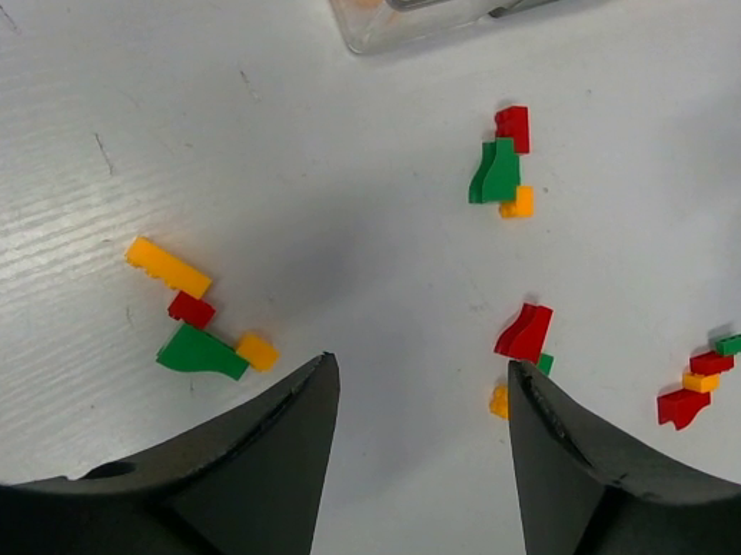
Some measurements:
### To nudge the red lego seen at [185, 308] with the gripper, which way should the gripper head, left or right, from the camera's view?
left

### If you pull the red lego seen at [185, 308] toward the centre of the photo, on which side of it are you, left or right?
right

